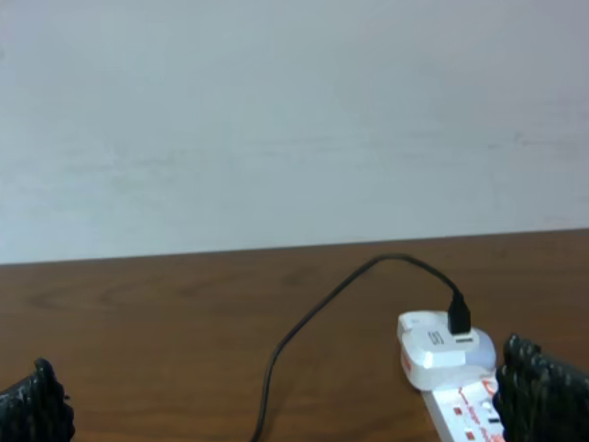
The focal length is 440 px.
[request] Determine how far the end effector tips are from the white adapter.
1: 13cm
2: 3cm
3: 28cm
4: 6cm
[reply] 3
